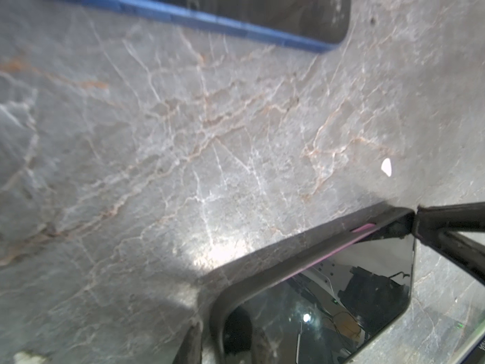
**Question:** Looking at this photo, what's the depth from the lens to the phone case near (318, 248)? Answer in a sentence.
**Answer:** That's 122 mm.

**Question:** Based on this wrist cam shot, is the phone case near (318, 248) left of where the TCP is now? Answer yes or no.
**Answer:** no

